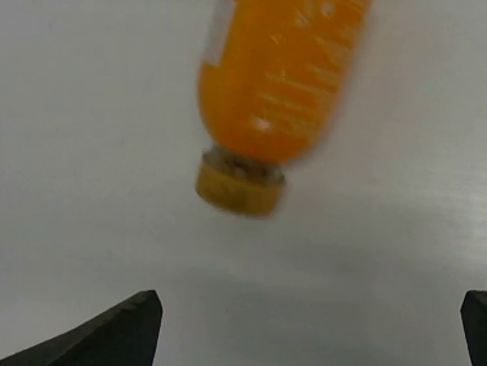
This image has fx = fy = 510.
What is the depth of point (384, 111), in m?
0.249
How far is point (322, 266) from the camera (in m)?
0.254
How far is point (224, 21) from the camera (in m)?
0.200
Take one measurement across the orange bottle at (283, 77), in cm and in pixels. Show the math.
Real span: about 5.8 cm
Endpoints: (206, 51), (338, 96)
Span in the image = sqrt((338 - 206)^2 + (96 - 51)^2) = 139 px
